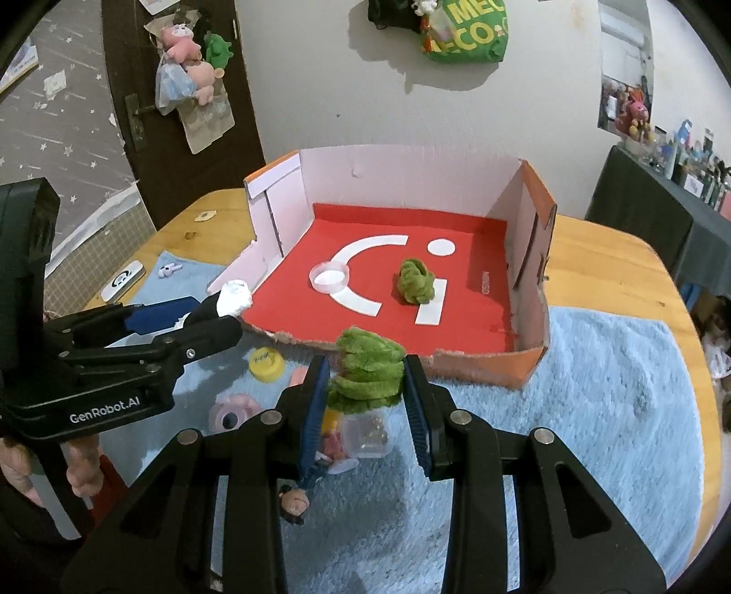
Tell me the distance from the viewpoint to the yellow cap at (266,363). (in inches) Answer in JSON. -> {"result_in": 8.5}
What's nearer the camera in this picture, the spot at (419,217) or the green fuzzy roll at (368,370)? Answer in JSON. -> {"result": "green fuzzy roll at (368,370)"}
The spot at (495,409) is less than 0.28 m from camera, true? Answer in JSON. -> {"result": true}
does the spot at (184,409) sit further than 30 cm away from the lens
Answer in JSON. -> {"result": false}
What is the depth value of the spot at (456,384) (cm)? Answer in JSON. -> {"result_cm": 19.6}
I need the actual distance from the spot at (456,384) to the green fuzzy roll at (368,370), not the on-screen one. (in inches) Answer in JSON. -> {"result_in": 4.6}
